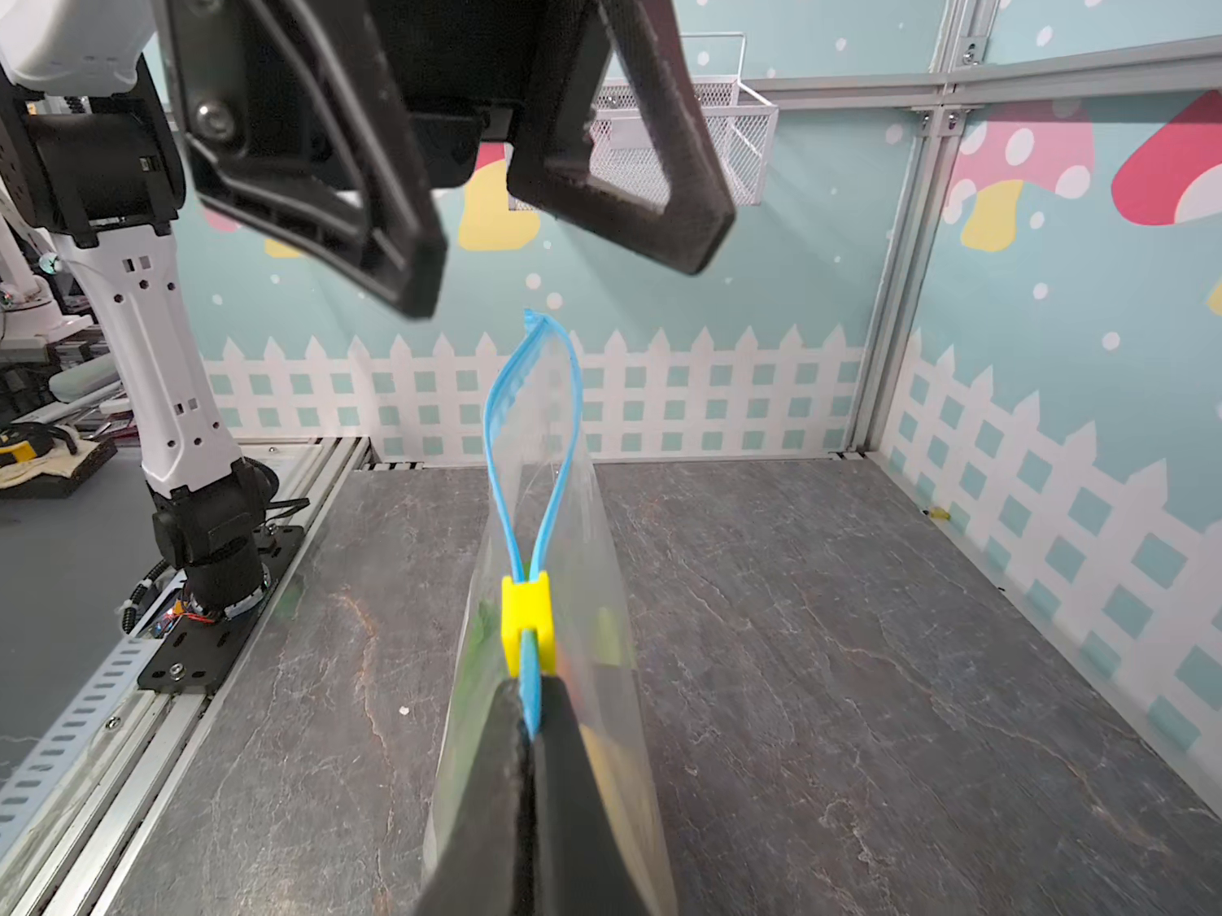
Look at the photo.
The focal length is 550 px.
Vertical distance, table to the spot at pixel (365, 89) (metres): 0.400
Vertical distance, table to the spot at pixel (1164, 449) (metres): 0.164
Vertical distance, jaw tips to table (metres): 0.309
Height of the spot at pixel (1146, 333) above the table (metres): 0.235
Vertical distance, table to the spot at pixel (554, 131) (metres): 0.392
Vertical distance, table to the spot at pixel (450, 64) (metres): 0.408
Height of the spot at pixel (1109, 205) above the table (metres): 0.318
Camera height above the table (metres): 0.395
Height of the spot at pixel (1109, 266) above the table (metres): 0.274
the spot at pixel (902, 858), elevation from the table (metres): 0.000
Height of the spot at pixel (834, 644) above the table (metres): 0.000
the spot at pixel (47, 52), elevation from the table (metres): 0.432
